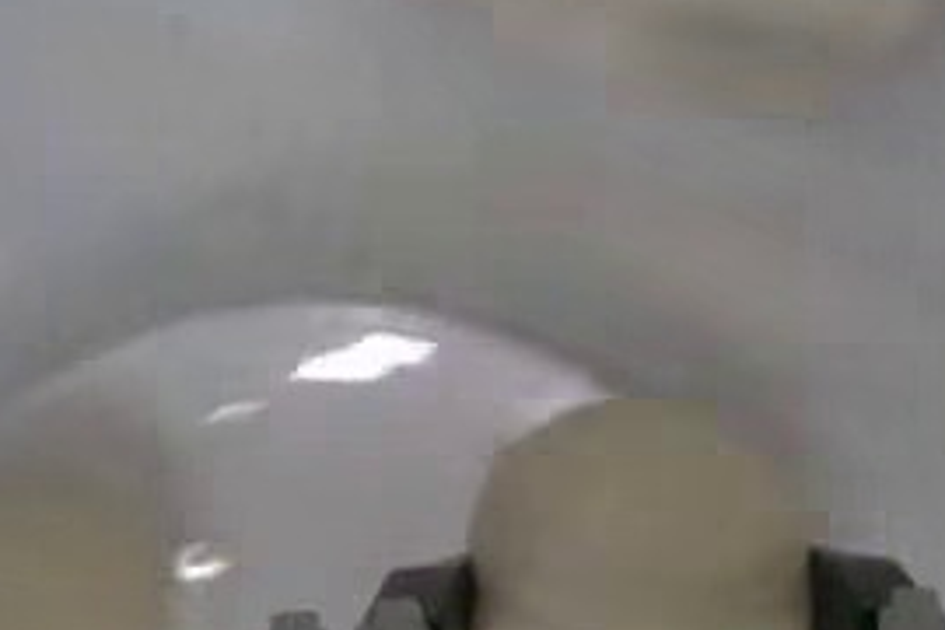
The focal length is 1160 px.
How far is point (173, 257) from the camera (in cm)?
36.5
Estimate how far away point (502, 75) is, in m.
0.382
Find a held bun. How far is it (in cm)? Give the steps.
Location: (642, 540)
Edges: (471, 545), (807, 538)
Size in the image = √((807 − 471)² + (545 − 538)²) = 336 px
True size ≈ 6.8 cm
Depth = focal length × true size / size in the image = 1160 × 6.8 / 336 = 23.5 cm
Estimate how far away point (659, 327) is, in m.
0.383
